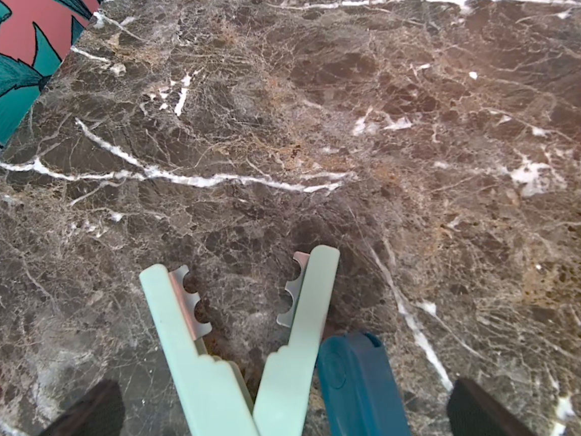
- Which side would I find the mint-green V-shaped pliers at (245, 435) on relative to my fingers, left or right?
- I'm going with left.
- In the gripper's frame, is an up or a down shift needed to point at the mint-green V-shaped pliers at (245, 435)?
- It's down in the gripper's frame.
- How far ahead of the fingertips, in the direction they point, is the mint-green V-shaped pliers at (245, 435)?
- Around 3.9 cm forward.
